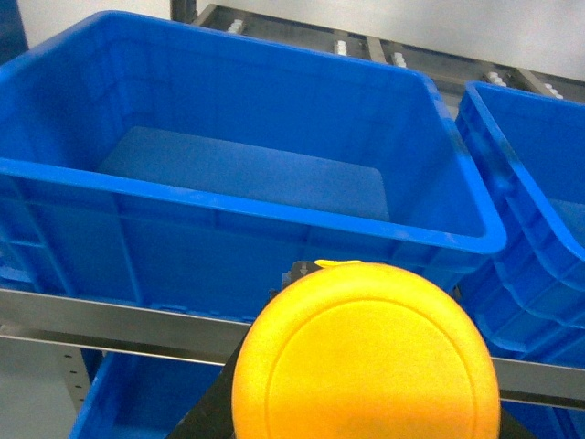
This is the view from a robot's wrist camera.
I'd like to know which is nearer the camera: pixel (46, 340) or pixel (167, 101). Use a full sentence. Measured from the camera, the closer of pixel (46, 340) and pixel (167, 101) is pixel (46, 340).
Pixel (310, 63) or pixel (416, 219): which one is farther away from the camera? Use a full sentence. Ranking pixel (310, 63) and pixel (416, 219) by depth, the farther comes out as pixel (310, 63).
What distance is pixel (481, 408) from the camera at? Answer in cm. Use a full sentence. The camera depth at pixel (481, 408) is 6.2 cm.
